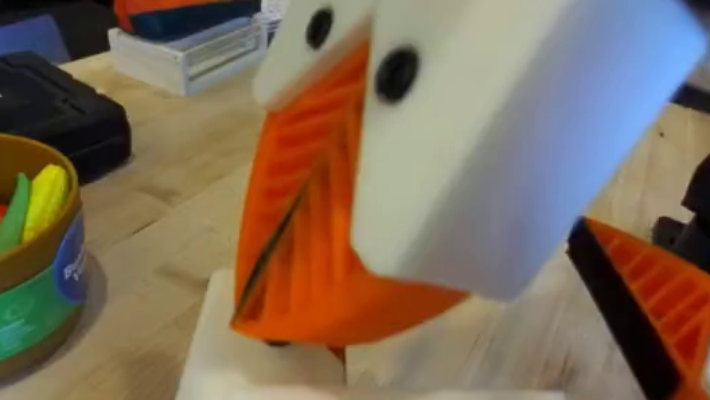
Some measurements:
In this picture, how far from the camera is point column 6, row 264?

I'd estimate 23.5 cm.

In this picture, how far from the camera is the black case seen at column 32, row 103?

I'd estimate 41.8 cm.

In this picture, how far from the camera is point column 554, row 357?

I'd estimate 35.9 cm.

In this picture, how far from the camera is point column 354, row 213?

I'd estimate 9.5 cm.

